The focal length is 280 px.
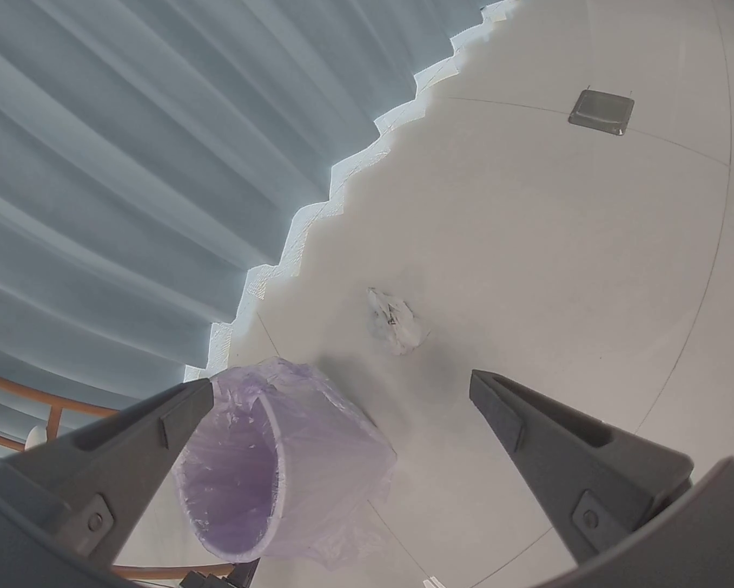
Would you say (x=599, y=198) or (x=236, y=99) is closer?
(x=599, y=198)

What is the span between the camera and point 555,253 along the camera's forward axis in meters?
0.383

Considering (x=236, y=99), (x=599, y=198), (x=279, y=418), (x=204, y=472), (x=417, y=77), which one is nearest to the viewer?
(x=279, y=418)

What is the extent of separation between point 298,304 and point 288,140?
0.388m

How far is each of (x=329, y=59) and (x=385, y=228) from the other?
1.356ft

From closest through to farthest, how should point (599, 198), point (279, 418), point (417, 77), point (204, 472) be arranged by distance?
point (279, 418) → point (204, 472) → point (599, 198) → point (417, 77)

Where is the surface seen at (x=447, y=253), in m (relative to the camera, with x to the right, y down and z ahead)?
(0.145, -0.070, 0.489)

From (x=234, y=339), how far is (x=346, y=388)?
0.410 meters

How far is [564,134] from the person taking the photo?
424 mm

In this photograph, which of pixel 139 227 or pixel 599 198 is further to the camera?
pixel 139 227

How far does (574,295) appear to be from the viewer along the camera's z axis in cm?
35.1

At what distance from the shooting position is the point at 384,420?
1.477 ft

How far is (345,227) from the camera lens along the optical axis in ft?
2.136

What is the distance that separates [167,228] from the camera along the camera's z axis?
55.8 cm

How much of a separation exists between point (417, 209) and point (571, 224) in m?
0.291

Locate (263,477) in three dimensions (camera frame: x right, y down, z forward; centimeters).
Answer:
(-13.4, 25.4, 33.8)

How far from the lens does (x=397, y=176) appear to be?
61.6 cm

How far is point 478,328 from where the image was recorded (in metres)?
0.418

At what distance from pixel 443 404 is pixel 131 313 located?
72.5cm

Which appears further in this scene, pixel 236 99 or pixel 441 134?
pixel 441 134

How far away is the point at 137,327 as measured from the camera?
0.574 metres

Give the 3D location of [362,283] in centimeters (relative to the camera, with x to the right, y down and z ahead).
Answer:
(-1.0, -2.0, 57.0)

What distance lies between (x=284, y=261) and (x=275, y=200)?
167 millimetres
